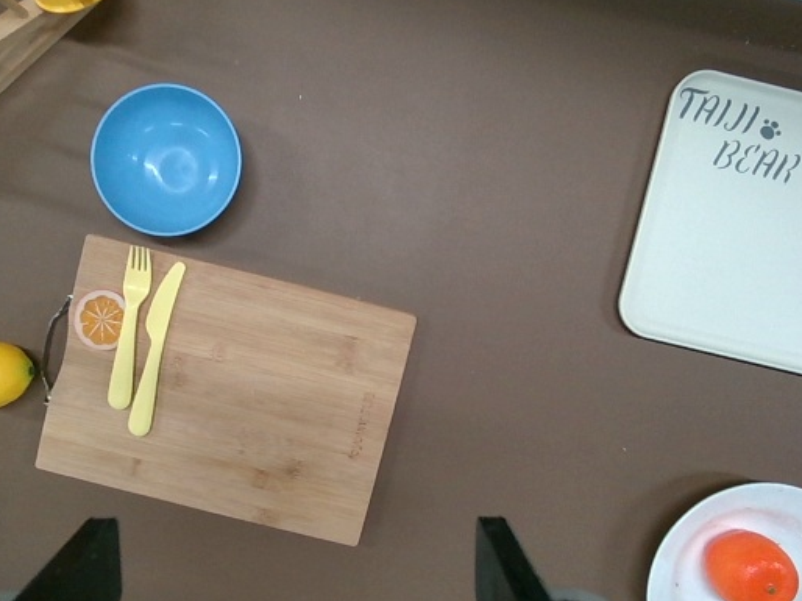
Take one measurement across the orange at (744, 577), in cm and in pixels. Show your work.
Physical size ≈ 7.3 cm
Endpoints: (723, 599), (777, 544)
Size in the image = sqrt((777 - 723)^2 + (599 - 544)^2) = 77 px
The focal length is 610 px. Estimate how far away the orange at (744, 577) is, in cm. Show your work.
Depth = focal length * physical size / size in the image = 610 * 7.3 / 77 = 57.8 cm
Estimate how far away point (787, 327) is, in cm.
60.0
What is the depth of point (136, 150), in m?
0.568
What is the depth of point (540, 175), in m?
0.594
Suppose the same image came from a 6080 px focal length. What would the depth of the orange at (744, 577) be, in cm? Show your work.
Depth = focal length * physical size / size in the image = 6080 * 7.3 / 77 = 576.4 cm
